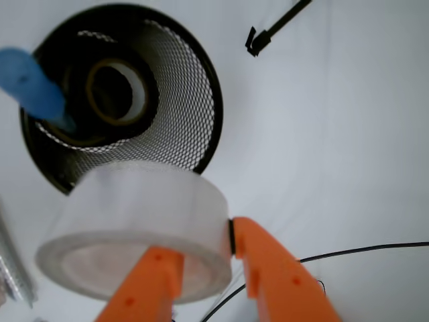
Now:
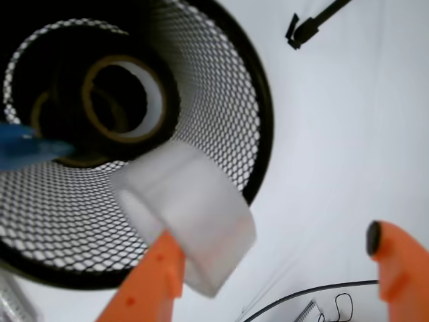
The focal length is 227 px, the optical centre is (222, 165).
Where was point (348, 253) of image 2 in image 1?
[318, 241]
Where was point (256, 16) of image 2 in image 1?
[219, 29]
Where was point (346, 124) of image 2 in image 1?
[304, 120]
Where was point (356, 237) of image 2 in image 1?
[323, 224]
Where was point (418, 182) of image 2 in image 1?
[369, 169]
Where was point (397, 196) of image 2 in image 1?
[353, 183]
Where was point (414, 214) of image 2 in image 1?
[368, 198]
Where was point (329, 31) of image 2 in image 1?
[283, 40]
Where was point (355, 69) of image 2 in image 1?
[309, 73]
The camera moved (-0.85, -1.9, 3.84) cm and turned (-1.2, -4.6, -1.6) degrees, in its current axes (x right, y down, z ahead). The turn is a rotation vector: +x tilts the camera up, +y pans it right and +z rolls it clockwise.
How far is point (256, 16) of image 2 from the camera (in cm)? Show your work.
In image 1: (219, 29)
Lens distortion: small
Corrected for the turn = (219, 29) rotated by (1.2, 4.6, 1.6) degrees = (241, 22)
Parallax in x = 241 − 256 = -15 px
Pixels from centre = 241 − 222 = 19 px
Depth = (focal length × move right − pixels from centre × move ahead) / parallax = (227 × (-0.85) − 19 × 3.84) / (-15) = (-192.95 − 72.96) / (-15) = -265.91 / (-15) = 17.7 cm
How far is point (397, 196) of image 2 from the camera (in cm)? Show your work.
In image 1: (353, 183)
Lens distortion: small
Corrected for the turn = (353, 183) rotated by (1.2, 4.6, 1.6) degrees = (378, 183)
Parallax in x = 378 − 397 = -19 px
Pixels from centre = 378 − 222 = 156 px
Depth = (focal length × move right − pixels from centre × move ahead) / parallax = (227 × (-0.85) − 156 × 3.84) / (-19) = (-192.95 − 599.04) / (-19) = -791.99 / (-19) = 41.7 cm
